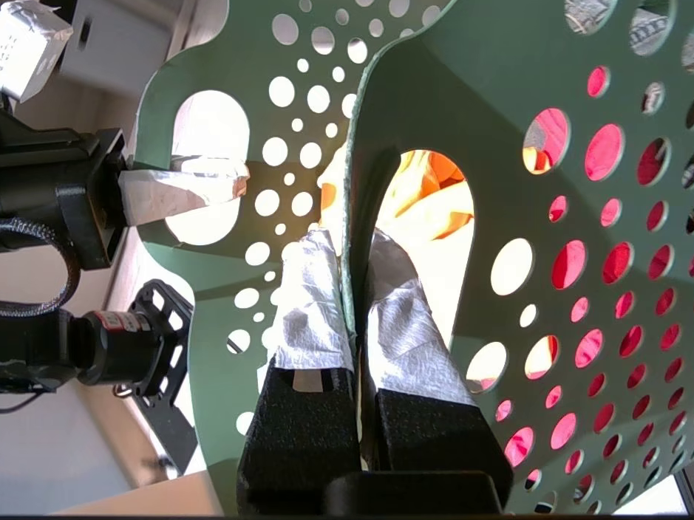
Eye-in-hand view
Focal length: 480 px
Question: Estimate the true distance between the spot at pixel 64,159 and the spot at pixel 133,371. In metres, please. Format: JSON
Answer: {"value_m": 0.388}

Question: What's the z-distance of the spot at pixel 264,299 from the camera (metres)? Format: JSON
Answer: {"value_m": 0.296}

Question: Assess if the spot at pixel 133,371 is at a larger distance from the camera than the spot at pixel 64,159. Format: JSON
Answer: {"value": true}

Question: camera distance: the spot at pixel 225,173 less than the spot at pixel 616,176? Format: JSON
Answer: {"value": false}

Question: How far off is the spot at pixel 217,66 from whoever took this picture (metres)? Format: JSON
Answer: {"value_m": 0.267}

